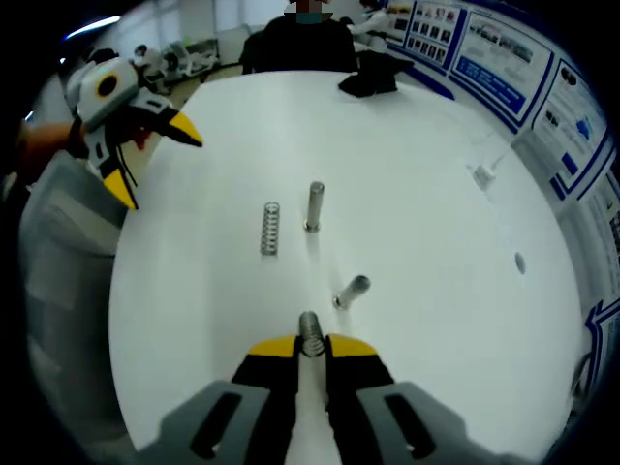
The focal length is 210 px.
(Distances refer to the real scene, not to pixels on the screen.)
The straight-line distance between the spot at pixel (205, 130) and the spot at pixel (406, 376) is 44.0 centimeters.
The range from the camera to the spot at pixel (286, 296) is 16.9 centimeters.
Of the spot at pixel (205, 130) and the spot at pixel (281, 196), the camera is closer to the spot at pixel (281, 196).
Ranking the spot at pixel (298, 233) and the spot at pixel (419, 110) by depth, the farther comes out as the spot at pixel (419, 110).
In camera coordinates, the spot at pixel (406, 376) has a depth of 14.0 centimeters.
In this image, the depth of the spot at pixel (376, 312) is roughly 16.8 centimeters.
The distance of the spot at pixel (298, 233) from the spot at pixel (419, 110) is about 49.1 centimeters.
